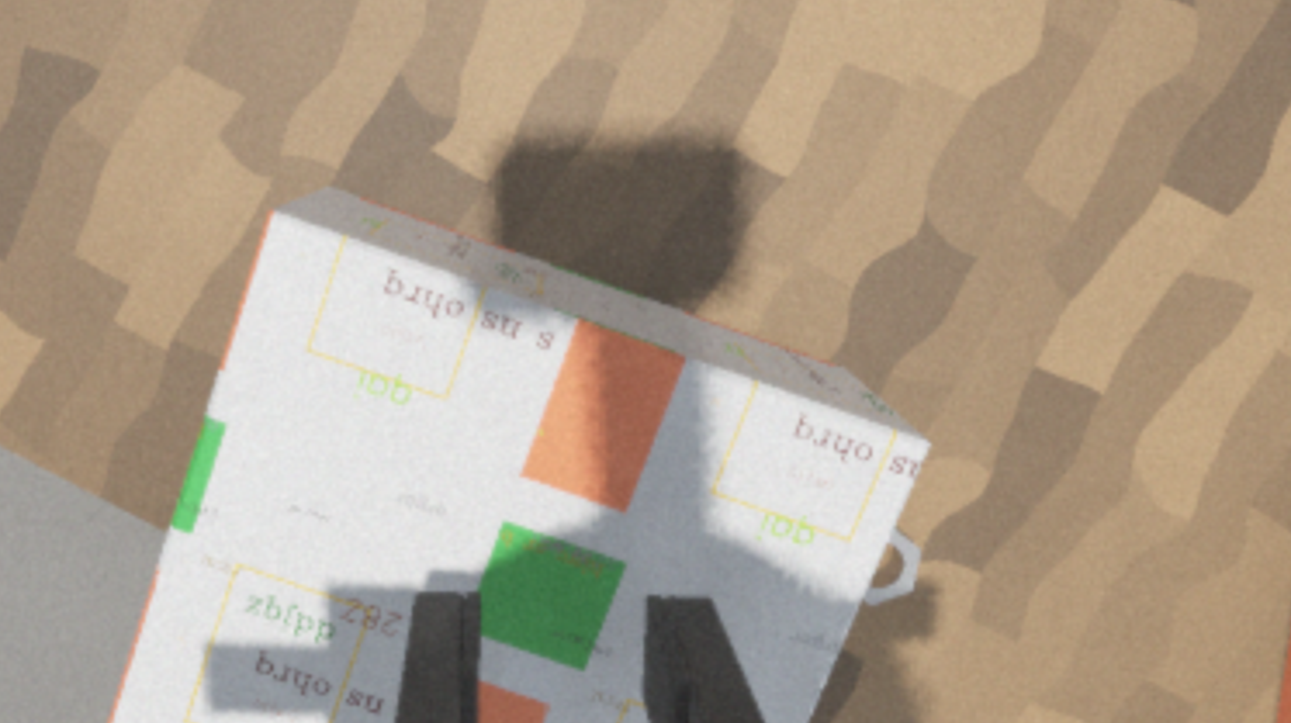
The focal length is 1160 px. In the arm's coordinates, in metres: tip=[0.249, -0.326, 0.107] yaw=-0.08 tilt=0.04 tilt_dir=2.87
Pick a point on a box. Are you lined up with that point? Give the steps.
Box: pixel (510, 492)
Where the gripper would land: (560, 609)
Error right in the image ≈ -0.007 m
Error up in the image ≈ 0.016 m
Image right, in the arm's axes = (cos(yaw), sin(yaw)) = (cos(-0.08), sin(-0.08)) = (0.997, -0.080)
Image up, in the arm's axes = (-sin(yaw), cos(yaw)) = (0.080, 0.997)
Move = error right × image right + error up × image up = -0.007 × (0.997, -0.080) + 0.016 × (0.080, 0.997) = (-0.006, 0.017) m
Target = tip + move = (0.249, -0.326) + (-0.006, 0.017) = (0.243, -0.309) m
Distance to move = √((-0.006)² + 0.017²) = 0.018 m
Lined up (within 0.02 m)? 0.018 < 0.02, so yes
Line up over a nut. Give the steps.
Nut: pixel (894, 572)
Where the gripper would land: (560, 609)
Error right in the image ≈ 0.058 m
Error up in the image ≈ -0.009 m, ignoring height (the point only appears above the landing spot because of the viewpoint)
Image right, in the arm's axes = (cos(yaw), sin(yaw)) = (cos(-0.08), sin(-0.08)) = (0.997, -0.080)
Image up, in the arm's axes = (-sin(yaw), cos(yaw)) = (0.080, 0.997)
Move = error right × image right + error up × image up = 0.058 × (0.997, -0.080) + (-0.009) × (0.080, 0.997) = (0.057, -0.014) m
Target = tip + move = (0.249, -0.326) + (0.057, -0.014) = (0.306, -0.340) m
Distance to move = √(0.057² + (-0.014)²) = 0.059 m
Already lined up (within 0.02 m)? 0.059 ≥ 0.02, so no
